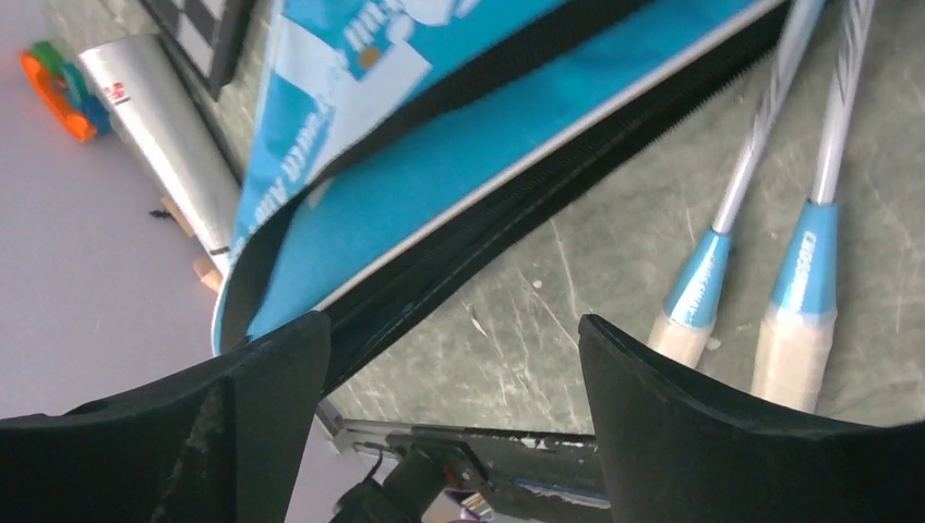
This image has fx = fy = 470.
Q: To get my fingers lined up with the bag @ (368, 163), which way and how far do I move sideways, in inches? Return JSON. Use signs: + is right.
A: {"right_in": -1.5}
